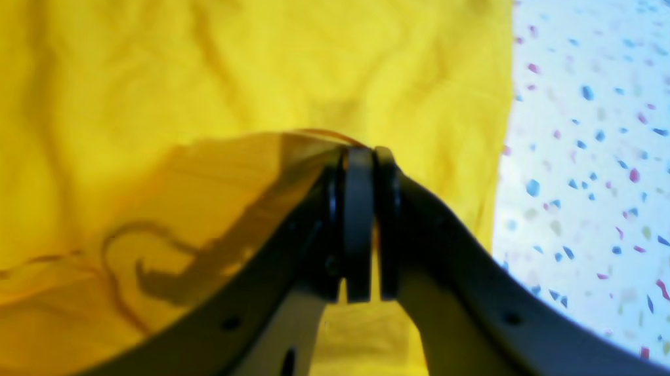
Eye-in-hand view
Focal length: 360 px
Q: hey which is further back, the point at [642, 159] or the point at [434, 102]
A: the point at [642, 159]
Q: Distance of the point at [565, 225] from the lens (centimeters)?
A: 26.5cm
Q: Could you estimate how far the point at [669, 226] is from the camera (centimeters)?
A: 29.1cm
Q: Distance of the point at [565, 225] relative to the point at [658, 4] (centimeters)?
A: 27.6cm
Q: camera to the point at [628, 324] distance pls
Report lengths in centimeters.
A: 26.6cm
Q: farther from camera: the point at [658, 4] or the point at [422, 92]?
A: the point at [658, 4]
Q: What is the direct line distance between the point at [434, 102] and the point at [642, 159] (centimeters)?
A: 21.5cm
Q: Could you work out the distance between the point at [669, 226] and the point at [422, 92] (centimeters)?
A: 26.1cm
